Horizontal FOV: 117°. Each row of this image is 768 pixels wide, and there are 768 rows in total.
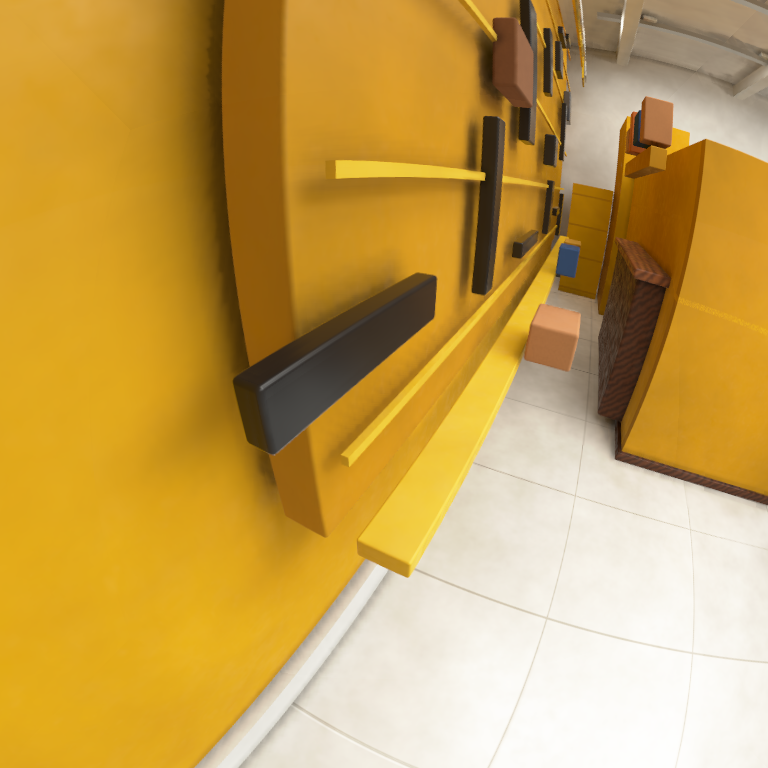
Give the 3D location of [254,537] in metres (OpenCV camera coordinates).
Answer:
(-0.206, 0.244, 0.540)

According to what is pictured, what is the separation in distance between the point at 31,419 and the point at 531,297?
1.41 meters

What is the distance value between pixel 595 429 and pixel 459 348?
4.570ft

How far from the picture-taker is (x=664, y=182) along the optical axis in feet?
4.78

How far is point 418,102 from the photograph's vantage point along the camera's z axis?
1.273 ft

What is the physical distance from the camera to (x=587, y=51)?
2.73m

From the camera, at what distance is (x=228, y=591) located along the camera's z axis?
50.5 centimetres

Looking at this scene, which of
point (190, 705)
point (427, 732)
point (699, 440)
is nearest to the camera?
point (190, 705)

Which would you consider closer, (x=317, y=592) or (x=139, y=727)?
(x=139, y=727)

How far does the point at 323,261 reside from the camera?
334mm

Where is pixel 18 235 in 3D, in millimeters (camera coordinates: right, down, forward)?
(-272, -110, 168)

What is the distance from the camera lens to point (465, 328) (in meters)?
0.72

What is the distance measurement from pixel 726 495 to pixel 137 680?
7.590 ft

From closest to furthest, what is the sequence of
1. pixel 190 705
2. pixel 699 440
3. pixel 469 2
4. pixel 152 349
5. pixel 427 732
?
pixel 152 349, pixel 469 2, pixel 190 705, pixel 427 732, pixel 699 440

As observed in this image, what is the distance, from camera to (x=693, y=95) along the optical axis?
92.16 inches

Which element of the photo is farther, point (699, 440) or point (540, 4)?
point (699, 440)

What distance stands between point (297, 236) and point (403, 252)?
0.687 feet

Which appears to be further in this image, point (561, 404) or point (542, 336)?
point (561, 404)

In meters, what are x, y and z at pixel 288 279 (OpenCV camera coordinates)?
(-0.082, -0.089, 0.306)

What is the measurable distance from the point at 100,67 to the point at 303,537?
76.5 cm

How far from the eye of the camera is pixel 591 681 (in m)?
0.76

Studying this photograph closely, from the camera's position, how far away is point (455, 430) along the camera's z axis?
25.57 inches

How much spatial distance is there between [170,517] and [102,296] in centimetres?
26.7
